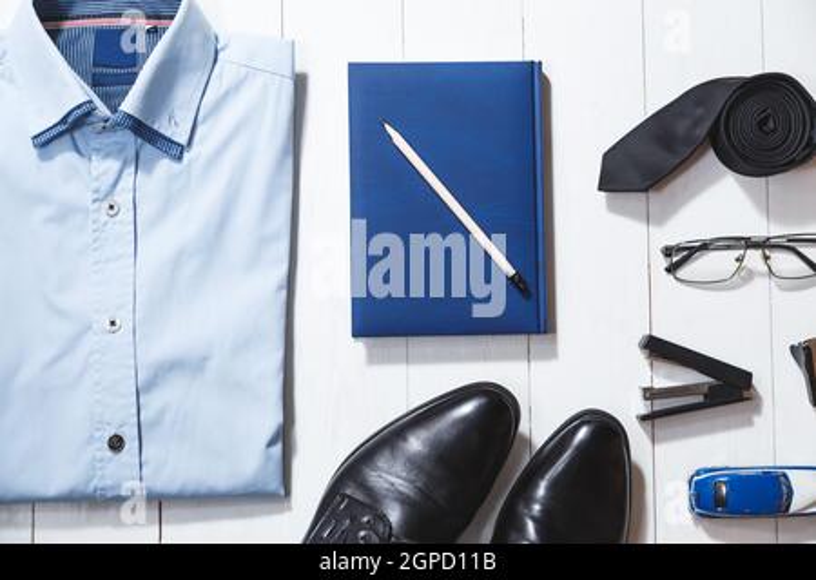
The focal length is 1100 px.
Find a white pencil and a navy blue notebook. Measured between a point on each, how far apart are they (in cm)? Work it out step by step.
White pencil: pixel (457, 209), depth ≈ 84.5 cm
Navy blue notebook: pixel (421, 225), depth ≈ 84.7 cm
Offset in the image plane ≈ 3.1 cm
Depth offset = 84.7 - 84.5 = 0.2 cm
Total distance = sqrt(offset in the image plane^2 + depth offset^2) = sqrt(3.1^2 + 0.2^2) = 3.1 cm
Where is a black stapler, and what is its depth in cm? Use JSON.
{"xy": [709, 390], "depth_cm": 86.2}
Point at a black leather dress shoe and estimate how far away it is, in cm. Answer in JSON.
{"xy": [421, 472], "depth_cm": 84.9}
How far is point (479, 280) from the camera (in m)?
0.853
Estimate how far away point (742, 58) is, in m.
0.883
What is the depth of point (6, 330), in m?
0.825
